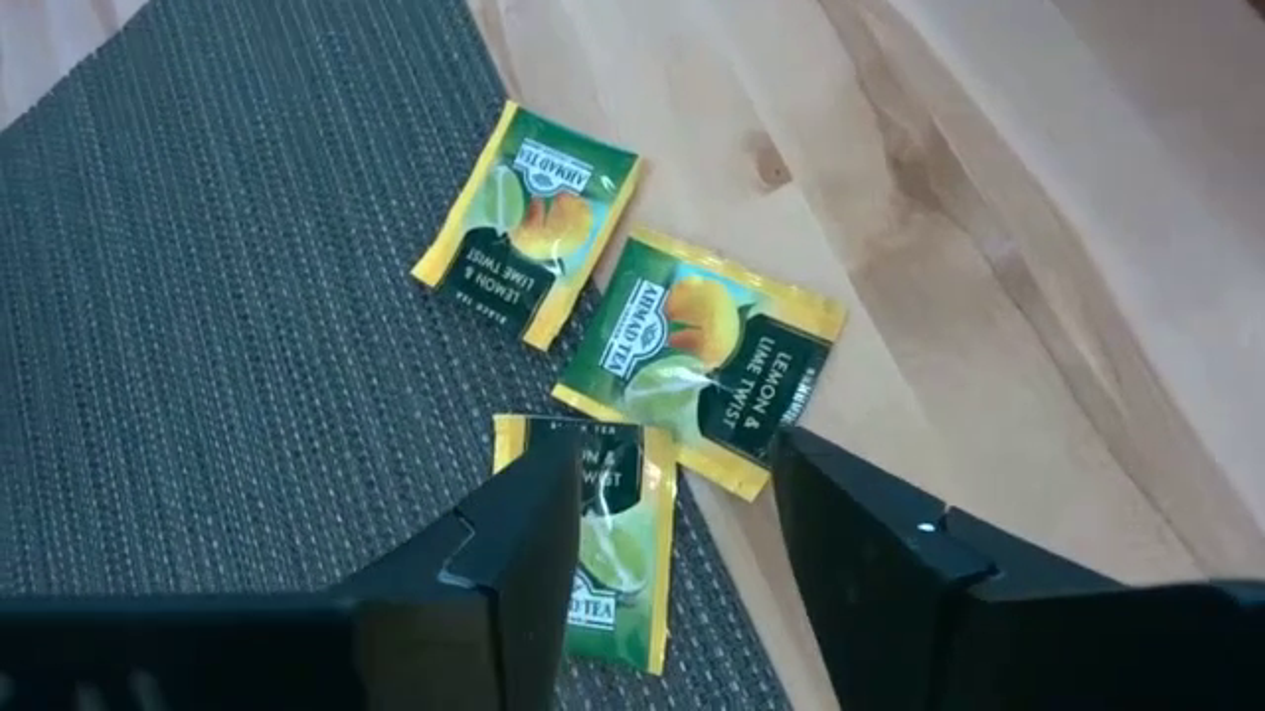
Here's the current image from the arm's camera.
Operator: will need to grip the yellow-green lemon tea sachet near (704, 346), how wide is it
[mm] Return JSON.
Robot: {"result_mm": 74}
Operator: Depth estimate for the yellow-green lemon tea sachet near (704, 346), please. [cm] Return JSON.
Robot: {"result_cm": 20.6}
